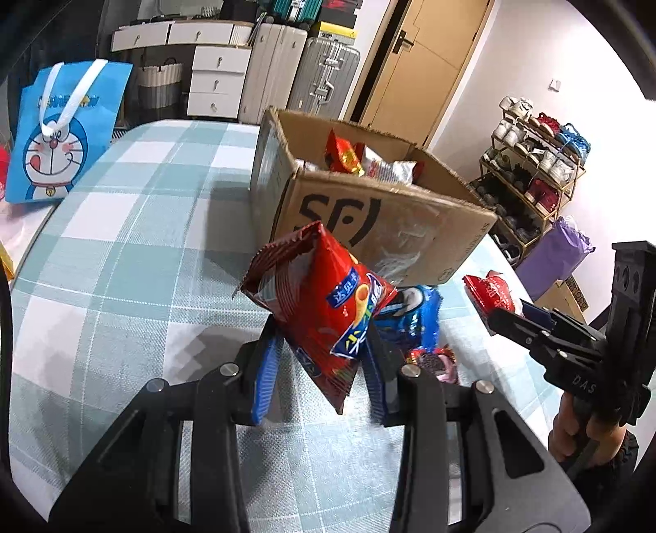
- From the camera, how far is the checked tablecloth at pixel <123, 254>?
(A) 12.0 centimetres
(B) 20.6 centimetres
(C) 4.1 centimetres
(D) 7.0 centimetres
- (B)
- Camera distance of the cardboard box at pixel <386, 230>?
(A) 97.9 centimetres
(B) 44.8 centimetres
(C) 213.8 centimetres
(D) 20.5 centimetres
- (D)
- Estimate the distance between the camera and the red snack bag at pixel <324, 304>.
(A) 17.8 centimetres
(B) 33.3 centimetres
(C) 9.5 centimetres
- (C)
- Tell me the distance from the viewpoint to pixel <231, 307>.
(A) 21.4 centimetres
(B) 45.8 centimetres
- (A)
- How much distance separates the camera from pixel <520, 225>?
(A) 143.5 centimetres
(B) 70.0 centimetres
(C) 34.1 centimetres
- (A)
